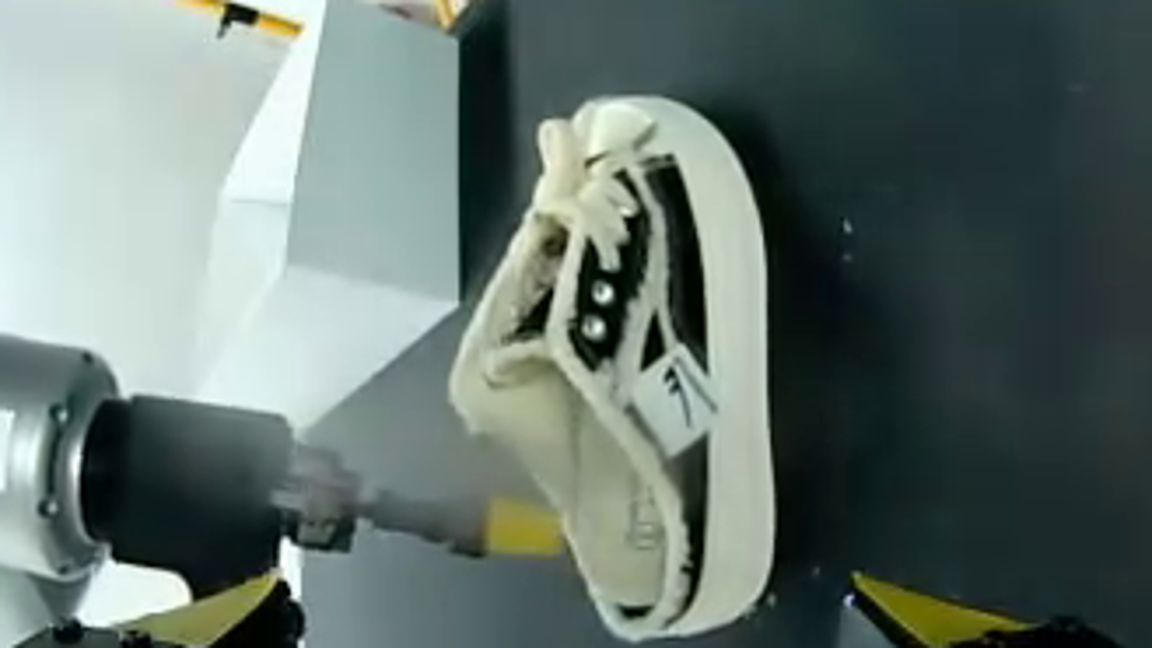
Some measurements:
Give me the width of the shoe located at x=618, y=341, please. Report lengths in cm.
13.7
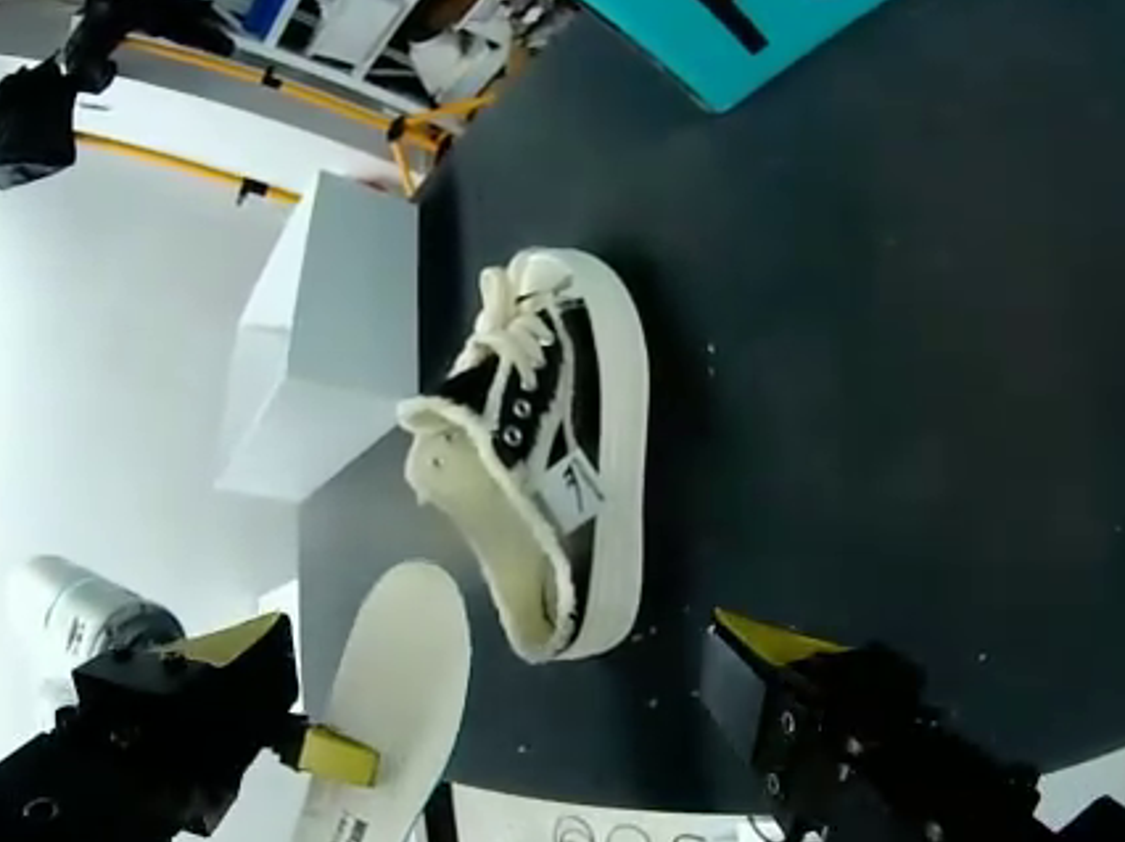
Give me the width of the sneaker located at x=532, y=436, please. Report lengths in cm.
13.9
